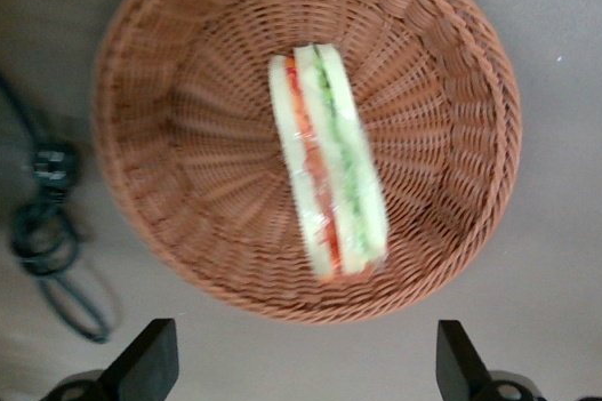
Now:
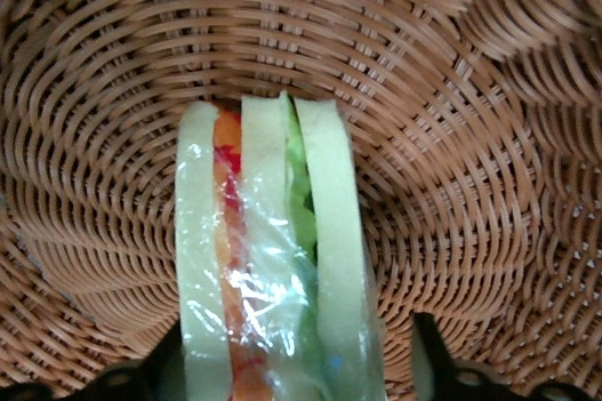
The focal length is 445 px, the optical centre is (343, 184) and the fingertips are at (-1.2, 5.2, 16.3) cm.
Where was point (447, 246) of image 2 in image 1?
[401, 118]
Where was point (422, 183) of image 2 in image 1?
[381, 83]
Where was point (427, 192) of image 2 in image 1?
[385, 87]
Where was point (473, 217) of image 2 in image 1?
[411, 100]
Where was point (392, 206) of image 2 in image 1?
[369, 98]
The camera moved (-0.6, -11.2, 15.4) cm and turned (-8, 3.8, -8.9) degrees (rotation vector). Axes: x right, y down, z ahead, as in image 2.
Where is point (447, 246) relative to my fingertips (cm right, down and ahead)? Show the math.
Match in image 1: (401, 118)
Lens distortion: small
With the camera's turn undone = (401, 118) rotated by (8, -3.8, 8.9) degrees = (387, 62)
Parallax in y = 62 - 246 = -184 px
Pixels from centre = 62 - 184 = -122 px
Depth = (focal length × move down - pixels from centre × move ahead) / parallax = (445 × (-11.2) - (-122) × 15.4) / (-184) = (-4984 - (-1878.8)) / (-184) = -3105.2 / (-184) = 16.9 cm
Right of the camera = (x - centre x) × depth / focal length = (447 - 343) × 16.9 / 445 = 3.9 cm
Down from the camera = (y - centre y) × depth / focal length = (246 - 184) × 16.9 / 445 = 2.4 cm
From the fingertips = (right, down, depth) - fingertips = (3.9, 2.4, 16.9) - (-1.2, 5.2, 16.3) = (5.1, -2.8, 0.6) cm
Would closing now pinch that exact spot? no
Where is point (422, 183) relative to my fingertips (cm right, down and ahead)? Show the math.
Match in image 1: (381, 83)
Lens distortion: small
With the camera's turn undone = (381, 83) rotated by (8, -3.8, 8.9) degrees = (373, 21)
Parallax in y = 21 - 183 = -162 px
Pixels from centre = 21 - 184 = -163 px
Depth = (focal length × move down - pixels from centre × move ahead) / parallax = (445 × (-11.2) - (-163) × 15.4) / (-162) = (-4984 - (-2510.2)) / (-162) = -2473.8 / (-162) = 15.3 cm
Right of the camera = (x - centre x) × depth / focal length = (422 - 343) × 15.3 / 445 = 2.7 cm
Down from the camera = (y - centre y) × depth / focal length = (183 - 184) × 15.3 / 445 = 0.0 cm
From the fingertips = (right, down, depth) - fingertips = (2.7, 0.0, 15.3) - (-1.2, 5.2, 16.3) = (3.9, -5.2, -1.0) cm
Would closing now pinch that exact spot? no
